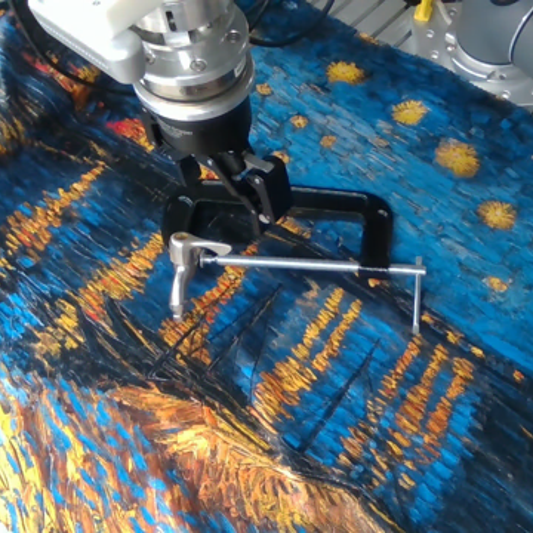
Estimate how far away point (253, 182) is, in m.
0.544
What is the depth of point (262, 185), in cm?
53.7
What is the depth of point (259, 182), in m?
0.535
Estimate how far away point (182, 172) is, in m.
0.632
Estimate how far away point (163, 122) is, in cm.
50.8
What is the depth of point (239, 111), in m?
0.513
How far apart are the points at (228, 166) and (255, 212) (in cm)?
4.9
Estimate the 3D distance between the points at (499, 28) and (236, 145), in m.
0.531
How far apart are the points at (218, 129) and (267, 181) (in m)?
0.056
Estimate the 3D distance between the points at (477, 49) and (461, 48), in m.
0.036
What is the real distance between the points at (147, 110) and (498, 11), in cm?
53.7
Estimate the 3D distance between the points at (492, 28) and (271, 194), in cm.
52.5
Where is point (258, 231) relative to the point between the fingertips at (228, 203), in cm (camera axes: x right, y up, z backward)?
3.2, -2.8, 2.8
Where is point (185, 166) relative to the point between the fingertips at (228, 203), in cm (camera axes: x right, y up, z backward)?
-3.7, 3.3, 1.5
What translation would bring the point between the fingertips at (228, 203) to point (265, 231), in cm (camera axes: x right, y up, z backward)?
3.9, -2.8, 2.9
